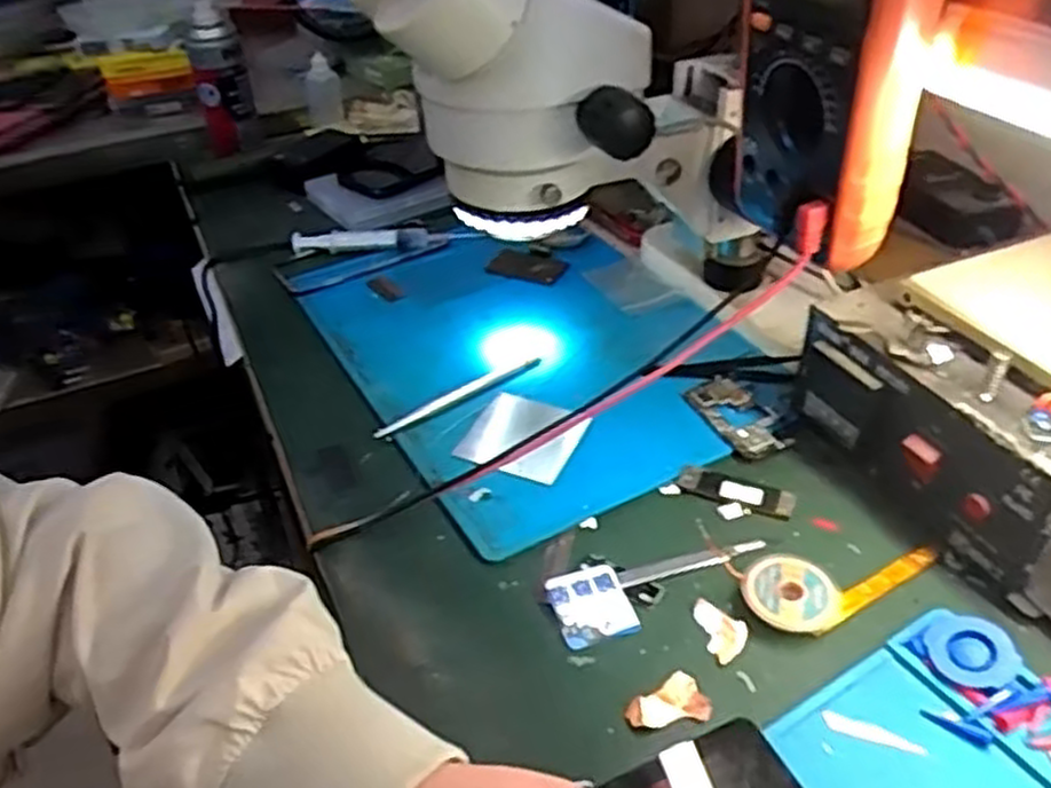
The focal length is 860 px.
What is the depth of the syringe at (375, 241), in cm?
74.0
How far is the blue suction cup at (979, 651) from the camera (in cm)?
38.7
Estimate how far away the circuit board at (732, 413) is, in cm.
53.7
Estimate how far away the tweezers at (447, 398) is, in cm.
56.6
